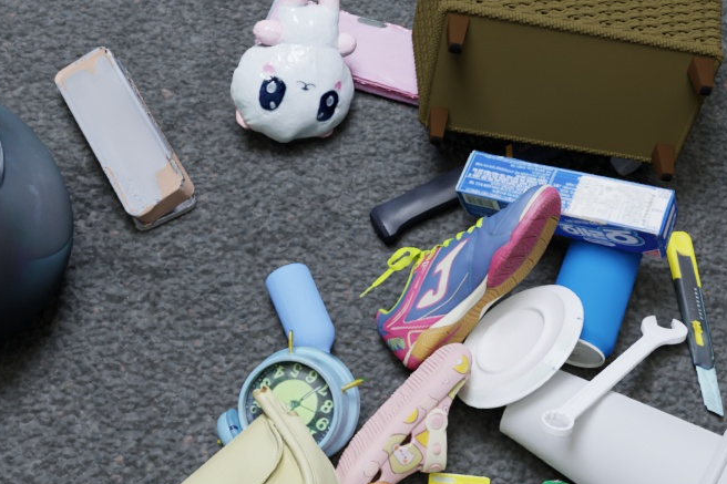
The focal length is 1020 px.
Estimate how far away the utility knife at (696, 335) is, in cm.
110.6
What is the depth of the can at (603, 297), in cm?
107.8
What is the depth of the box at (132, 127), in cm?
113.5
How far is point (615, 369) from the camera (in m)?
1.000
